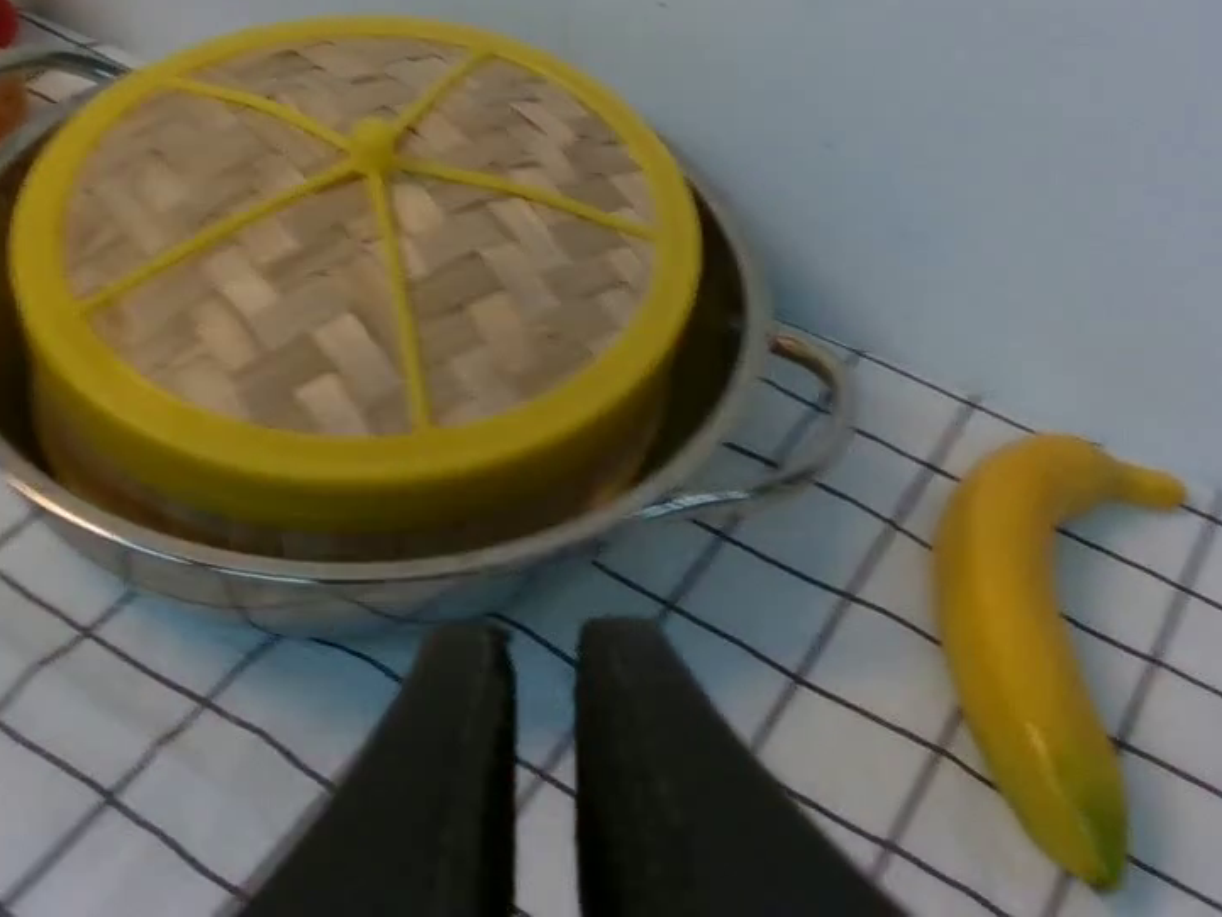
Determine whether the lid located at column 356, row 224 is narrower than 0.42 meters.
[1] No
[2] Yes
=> [2] Yes
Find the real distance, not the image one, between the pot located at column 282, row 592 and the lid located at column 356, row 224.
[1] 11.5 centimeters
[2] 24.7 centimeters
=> [1] 11.5 centimeters
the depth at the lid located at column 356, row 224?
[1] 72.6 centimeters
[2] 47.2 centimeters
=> [2] 47.2 centimeters
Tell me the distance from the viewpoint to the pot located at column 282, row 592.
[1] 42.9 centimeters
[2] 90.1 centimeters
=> [1] 42.9 centimeters
